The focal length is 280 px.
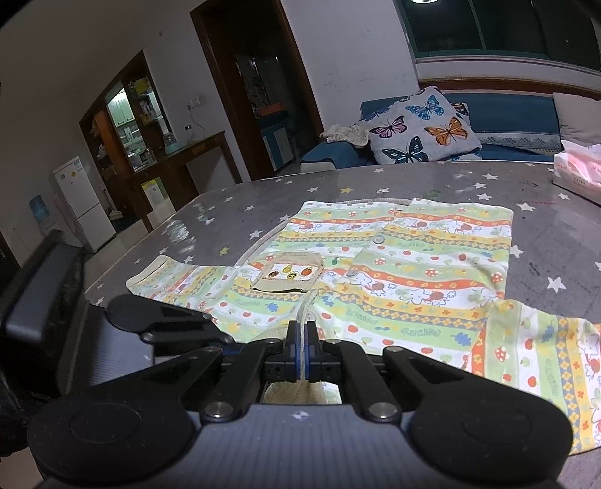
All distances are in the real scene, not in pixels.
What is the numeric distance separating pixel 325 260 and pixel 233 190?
0.51m

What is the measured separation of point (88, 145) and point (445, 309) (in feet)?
17.13

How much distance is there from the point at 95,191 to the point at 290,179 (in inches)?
180.43

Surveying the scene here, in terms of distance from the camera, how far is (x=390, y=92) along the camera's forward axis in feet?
5.38

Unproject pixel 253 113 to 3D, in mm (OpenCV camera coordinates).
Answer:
(-466, -1446, 2463)

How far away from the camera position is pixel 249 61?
3170 millimetres

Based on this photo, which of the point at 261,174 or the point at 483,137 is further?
the point at 261,174

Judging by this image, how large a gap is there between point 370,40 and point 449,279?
196.9 cm

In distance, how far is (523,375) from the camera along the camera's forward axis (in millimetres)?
145

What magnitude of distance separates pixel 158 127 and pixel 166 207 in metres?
1.25

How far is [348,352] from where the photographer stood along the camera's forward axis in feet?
0.31

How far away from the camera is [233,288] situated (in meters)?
0.35

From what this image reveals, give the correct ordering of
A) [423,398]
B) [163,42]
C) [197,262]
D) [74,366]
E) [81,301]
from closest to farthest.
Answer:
[423,398], [74,366], [81,301], [197,262], [163,42]

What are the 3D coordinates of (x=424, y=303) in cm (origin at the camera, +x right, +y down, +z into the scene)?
(11.6, 4.0, 24.3)

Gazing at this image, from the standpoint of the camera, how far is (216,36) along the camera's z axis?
1878mm

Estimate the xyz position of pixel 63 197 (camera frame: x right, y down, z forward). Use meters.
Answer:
(-3.472, -0.924, 2.917)

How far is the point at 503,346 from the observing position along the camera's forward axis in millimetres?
170

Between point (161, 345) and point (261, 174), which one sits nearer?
point (161, 345)

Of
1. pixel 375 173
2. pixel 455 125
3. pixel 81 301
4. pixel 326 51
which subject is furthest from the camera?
pixel 326 51

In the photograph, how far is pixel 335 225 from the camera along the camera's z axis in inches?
16.48

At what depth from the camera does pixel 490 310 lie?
0.19 meters

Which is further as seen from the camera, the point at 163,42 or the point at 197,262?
the point at 163,42

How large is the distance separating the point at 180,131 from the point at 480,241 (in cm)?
302.2
